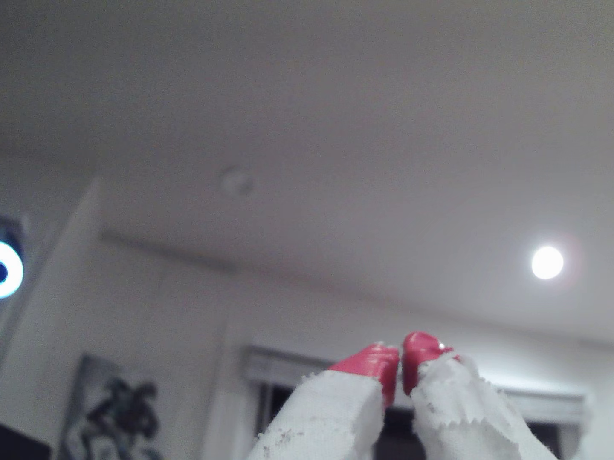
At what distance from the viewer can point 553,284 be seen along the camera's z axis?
1517 millimetres

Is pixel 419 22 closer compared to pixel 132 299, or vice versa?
pixel 419 22

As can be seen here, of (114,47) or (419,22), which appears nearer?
(419,22)

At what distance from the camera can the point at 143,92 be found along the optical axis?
1.367 meters

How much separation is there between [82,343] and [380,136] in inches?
42.29

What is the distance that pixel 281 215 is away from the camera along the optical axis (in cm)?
156.7

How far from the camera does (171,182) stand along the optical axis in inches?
62.10

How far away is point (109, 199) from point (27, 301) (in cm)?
53.1

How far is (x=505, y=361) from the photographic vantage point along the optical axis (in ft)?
5.211

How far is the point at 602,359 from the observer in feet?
5.328

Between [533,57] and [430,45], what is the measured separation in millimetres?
242

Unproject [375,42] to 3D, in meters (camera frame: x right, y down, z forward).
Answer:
(0.149, -0.432, 1.132)

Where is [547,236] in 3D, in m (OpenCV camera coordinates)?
(0.690, 0.017, 1.394)

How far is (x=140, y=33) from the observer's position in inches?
48.68

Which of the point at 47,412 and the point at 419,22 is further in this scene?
the point at 47,412

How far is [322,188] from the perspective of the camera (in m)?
1.464

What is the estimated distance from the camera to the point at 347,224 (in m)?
1.534

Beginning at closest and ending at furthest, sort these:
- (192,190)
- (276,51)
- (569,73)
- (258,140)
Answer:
(569,73), (276,51), (258,140), (192,190)

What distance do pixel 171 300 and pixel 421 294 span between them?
81.1 centimetres

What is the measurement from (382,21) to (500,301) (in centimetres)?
99.7

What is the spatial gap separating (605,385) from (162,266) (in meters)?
1.613

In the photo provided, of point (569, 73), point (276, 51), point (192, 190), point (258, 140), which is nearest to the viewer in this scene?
point (569, 73)

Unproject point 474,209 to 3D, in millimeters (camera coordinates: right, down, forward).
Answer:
(455, -57, 1390)
